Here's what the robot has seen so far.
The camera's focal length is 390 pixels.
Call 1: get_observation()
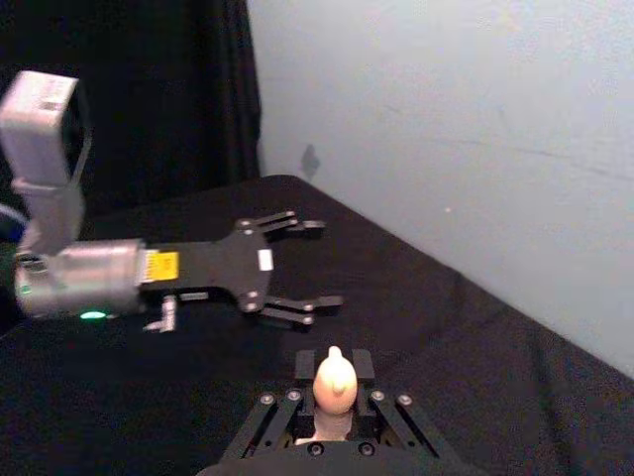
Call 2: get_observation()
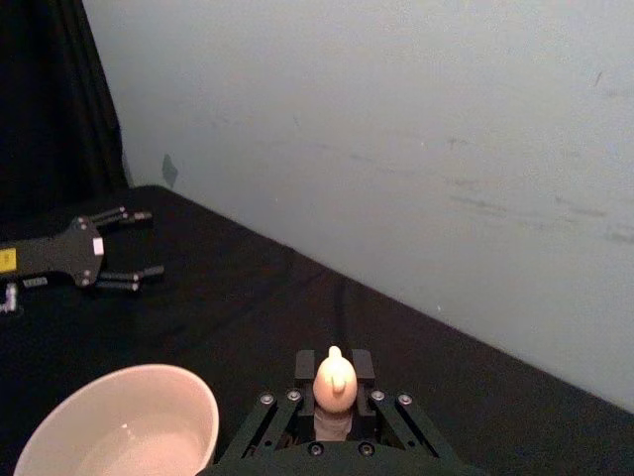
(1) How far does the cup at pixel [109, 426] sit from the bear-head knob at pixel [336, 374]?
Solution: 275 millimetres
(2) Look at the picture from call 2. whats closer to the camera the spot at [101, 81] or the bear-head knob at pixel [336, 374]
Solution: The bear-head knob at pixel [336, 374]
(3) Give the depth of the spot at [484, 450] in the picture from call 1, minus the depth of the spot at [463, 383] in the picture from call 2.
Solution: -92 millimetres
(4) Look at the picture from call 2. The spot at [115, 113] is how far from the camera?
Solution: 891 millimetres
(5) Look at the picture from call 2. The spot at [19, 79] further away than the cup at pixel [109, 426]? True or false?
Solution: True
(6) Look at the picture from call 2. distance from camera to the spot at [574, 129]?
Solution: 318 millimetres
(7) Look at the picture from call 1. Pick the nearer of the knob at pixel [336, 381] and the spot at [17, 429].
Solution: The knob at pixel [336, 381]
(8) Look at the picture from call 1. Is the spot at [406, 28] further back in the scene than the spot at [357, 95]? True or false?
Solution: False
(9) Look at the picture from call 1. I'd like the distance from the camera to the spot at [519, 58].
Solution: 371 millimetres
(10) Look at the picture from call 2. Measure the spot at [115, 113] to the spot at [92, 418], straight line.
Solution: 778 millimetres
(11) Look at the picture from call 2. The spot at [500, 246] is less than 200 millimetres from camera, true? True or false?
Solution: False
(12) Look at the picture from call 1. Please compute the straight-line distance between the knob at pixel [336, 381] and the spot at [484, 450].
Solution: 243 millimetres
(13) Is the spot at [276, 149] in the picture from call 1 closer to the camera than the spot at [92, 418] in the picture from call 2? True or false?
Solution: False
